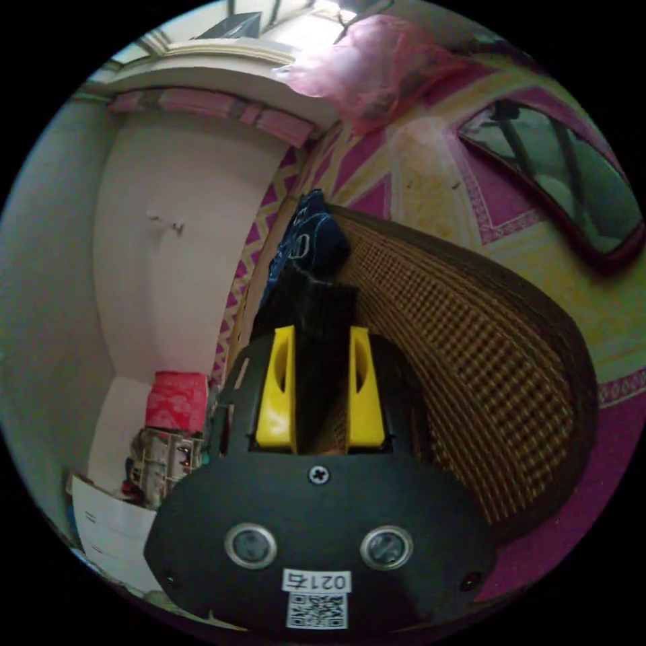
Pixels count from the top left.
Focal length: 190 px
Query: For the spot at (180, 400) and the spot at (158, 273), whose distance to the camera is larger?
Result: Probably the spot at (180, 400).
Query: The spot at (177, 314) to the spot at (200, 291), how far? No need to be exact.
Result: Estimated: 2 feet.
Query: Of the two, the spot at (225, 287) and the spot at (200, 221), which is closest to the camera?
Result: The spot at (200, 221) is in front.
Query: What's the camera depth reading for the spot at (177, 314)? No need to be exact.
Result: Roughly 8 feet from the viewpoint.
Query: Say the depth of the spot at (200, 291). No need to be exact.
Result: 8 feet from the camera.
